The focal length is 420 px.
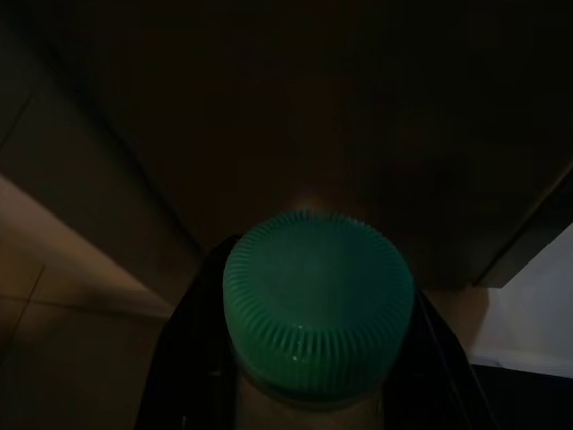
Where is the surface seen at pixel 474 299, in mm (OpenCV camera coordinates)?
(382, 173, 859)

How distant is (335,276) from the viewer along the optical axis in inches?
2.78

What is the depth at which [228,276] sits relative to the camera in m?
0.073

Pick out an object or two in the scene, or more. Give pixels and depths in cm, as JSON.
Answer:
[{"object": "green cap", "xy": [319, 306], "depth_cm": 6.7}]

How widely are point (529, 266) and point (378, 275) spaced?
942mm

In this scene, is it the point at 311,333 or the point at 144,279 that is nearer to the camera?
the point at 311,333

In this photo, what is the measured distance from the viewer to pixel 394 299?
0.232 ft

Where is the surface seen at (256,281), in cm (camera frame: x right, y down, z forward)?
(-0.5, 1.1, 7.1)

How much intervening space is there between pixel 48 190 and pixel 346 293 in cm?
48.4

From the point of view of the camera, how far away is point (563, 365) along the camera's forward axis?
77.8 cm

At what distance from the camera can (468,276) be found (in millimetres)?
796

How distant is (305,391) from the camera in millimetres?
66

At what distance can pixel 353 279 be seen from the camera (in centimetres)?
7.1

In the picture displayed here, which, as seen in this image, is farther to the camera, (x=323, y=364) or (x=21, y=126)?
(x=21, y=126)

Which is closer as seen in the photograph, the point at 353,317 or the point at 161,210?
the point at 353,317

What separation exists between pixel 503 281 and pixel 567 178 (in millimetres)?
399

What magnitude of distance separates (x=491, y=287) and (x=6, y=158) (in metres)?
0.854

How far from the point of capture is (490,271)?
0.762 m
